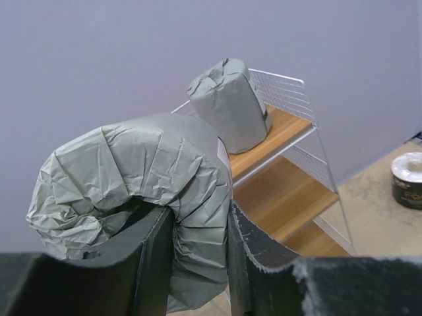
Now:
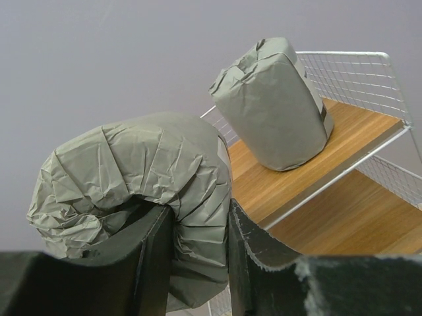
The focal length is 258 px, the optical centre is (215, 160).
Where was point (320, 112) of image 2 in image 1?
[263, 114]
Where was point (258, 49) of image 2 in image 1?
[223, 66]
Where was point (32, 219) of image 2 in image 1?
moved
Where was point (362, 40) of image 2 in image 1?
[295, 63]
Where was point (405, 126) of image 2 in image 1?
[313, 127]
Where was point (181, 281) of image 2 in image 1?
moved
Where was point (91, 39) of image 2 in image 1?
[81, 37]
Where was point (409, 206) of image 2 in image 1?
[318, 183]
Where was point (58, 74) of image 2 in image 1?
[46, 63]
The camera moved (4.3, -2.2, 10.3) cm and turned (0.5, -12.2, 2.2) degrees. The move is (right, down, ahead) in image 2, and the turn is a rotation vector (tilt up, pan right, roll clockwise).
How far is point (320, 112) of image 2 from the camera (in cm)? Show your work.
In image 1: (263, 114)
Lens distortion: small
Without the rotation = (263, 114) rotated by (-0.5, 12.2, -2.2) degrees = (321, 110)
Shift in y = 110 - 112 = -2 px, too small to triangulate
Depth ≈ 25.8 cm
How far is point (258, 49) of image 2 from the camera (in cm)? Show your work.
In image 1: (223, 66)
Lens distortion: small
Without the rotation = (223, 66) rotated by (-0.5, 12.2, -2.2) degrees = (275, 65)
Shift in x = 275 - 258 = 17 px
Pixels from centre = 275 - 215 = 60 px
Depth = (focal length · move right - pixels from centre · move ahead) / shift = (258 · 4.3 - 60 · 10.3) / 17 = (1109.4 - 618) / 17 = 491.4 / 17 = 28.9 cm
